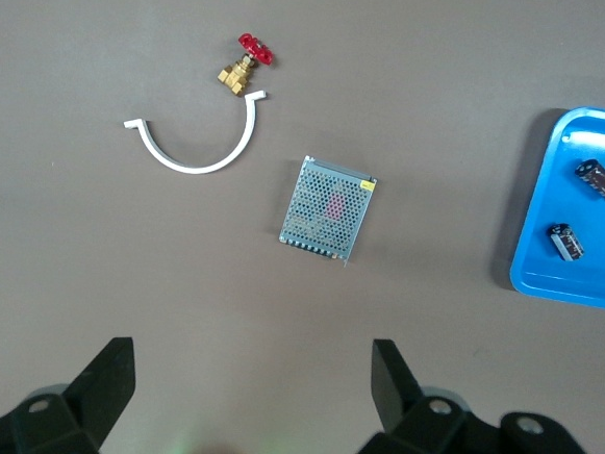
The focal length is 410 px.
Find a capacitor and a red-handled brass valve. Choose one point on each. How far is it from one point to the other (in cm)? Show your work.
Capacitor: pixel (568, 245), depth ~ 55.2 cm
Red-handled brass valve: pixel (234, 76), depth ~ 53.2 cm
Gap across the image ~ 51.0 cm
Depth gap = 55.2 - 53.2 = 2.0 cm
Distance = sqrt(gap across the image**2 + depth gap**2) = sqrt(51.0**2 + 2.0**2) = 51.0 cm
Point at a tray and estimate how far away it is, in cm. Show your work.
Position in the image: (562, 199)
Edges: (559, 121), (559, 300)
Apparent size = 300 - 121 = 179 px
Actual size ~ 25.1 cm
Distance from the camera = focal length * actual size / apparent size = 410 * 25.1 / 179 = 57.5 cm
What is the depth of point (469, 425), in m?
0.101
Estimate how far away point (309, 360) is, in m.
0.639
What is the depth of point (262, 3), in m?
0.534
